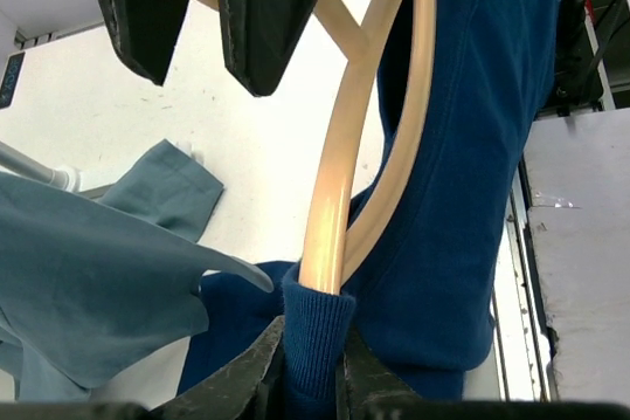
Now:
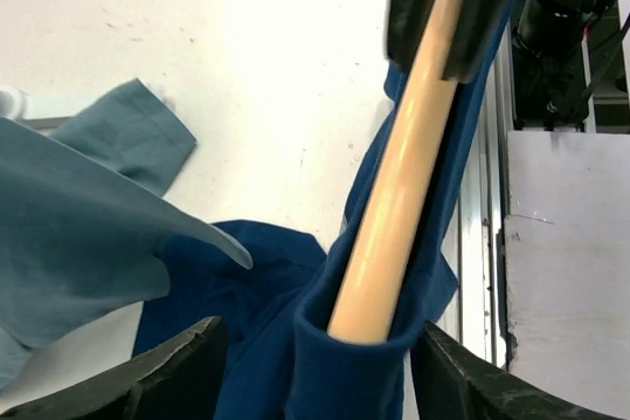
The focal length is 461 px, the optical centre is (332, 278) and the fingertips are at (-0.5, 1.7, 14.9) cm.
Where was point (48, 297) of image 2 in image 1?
[93, 338]
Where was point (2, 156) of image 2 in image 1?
[27, 211]
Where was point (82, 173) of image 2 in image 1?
[100, 220]
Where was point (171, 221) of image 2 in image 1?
[195, 258]
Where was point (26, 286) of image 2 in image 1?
[71, 328]
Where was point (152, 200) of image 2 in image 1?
[175, 240]
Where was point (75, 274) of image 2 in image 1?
[115, 315]
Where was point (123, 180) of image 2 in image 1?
[147, 225]
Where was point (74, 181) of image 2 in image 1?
[97, 229]
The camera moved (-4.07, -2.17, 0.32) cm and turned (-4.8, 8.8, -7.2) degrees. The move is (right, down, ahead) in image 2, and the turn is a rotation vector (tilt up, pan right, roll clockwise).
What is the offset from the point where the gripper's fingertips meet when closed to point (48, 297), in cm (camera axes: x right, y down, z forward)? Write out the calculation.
Same point in image 1: (93, 338)
Lens distortion: small
With the camera's turn undone = (93, 338) rotated by (4.8, -8.8, 7.2) degrees = (-8, 265)
Shift in x = -8 − 48 = -56 px
Pixels from centre = -8 − 332 = -340 px
Depth = (focal length × move right − pixels from centre × move ahead) ÷ shift = (461 × (-4.07) − (-340) × 0.32) ÷ (-56) = (-1876.27 − (-108.8)) ÷ (-56) = -1767.47 ÷ (-56) = 31.6 cm
Right of the camera ≈ -19.7 cm
Down from the camera ≈ 1.4 cm
Offset = (right, down, depth) − fingertips = (-19.7, 1.4, 31.6) − (-0.5, 1.7, 14.9) = (-19.2, -0.3, 16.7) cm
If I closed now, would that point be between the fingertips? no
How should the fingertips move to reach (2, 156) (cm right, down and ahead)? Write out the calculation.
Same point in image 1: (27, 211)
Lens distortion: small
With the camera's turn undone = (27, 211) rotated by (4.8, -8.8, 7.2) degrees = (-80, 111)
Shift in x = -80 − 2 = -82 px
Pixels from centre = -80 − 332 = -412 px
Depth = (focal length × move right − pixels from centre × move ahead) ÷ shift = (461 × (-4.07) − (-412) × 0.32) ÷ (-82) = (-1876.27 − (-131.84)) ÷ (-82) = -1744.43 ÷ (-82) = 21.3 cm
Right of the camera ≈ -15.5 cm
Down from the camera ≈ -5.7 cm
Offset = (right, down, depth) − fingertips = (-15.5, -5.7, 21.3) − (-0.5, 1.7, 14.9) = (-15.0, -7.4, 6.4) cm
If I closed now, would that point be between the fingertips? no
